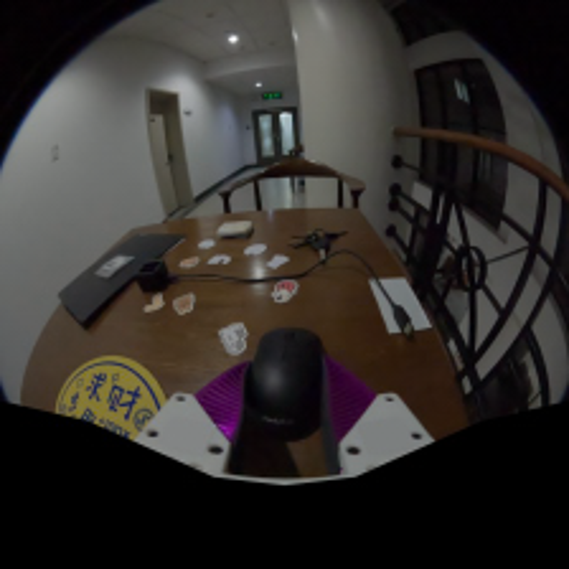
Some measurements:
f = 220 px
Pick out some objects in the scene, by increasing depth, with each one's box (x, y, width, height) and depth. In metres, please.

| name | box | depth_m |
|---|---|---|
| small paper sticker | [218, 323, 31, 33] | 0.236 |
| white paper card | [371, 279, 61, 54] | 0.275 |
| small paper sticker | [173, 292, 23, 23] | 0.285 |
| small paper sticker | [145, 292, 20, 20] | 0.294 |
| small paper sticker | [272, 279, 28, 23] | 0.295 |
| small black box | [135, 259, 35, 33] | 0.302 |
| small paper sticker | [267, 254, 23, 15] | 0.358 |
| small paper sticker | [97, 257, 38, 22] | 0.370 |
| small paper sticker | [244, 244, 23, 13] | 0.391 |
| wooden chair | [218, 155, 148, 58] | 1.080 |

